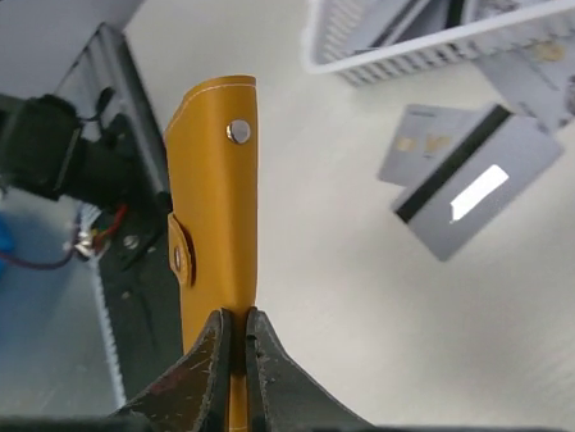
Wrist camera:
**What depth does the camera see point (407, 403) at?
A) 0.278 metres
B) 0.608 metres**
A)

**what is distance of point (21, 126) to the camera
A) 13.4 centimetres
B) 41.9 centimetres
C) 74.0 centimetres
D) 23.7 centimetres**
B)

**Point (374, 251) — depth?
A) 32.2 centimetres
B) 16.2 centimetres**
A)

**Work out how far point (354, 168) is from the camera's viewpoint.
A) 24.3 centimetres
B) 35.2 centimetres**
B)

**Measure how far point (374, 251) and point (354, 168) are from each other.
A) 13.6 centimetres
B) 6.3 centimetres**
B)

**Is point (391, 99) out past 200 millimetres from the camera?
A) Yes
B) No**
A)

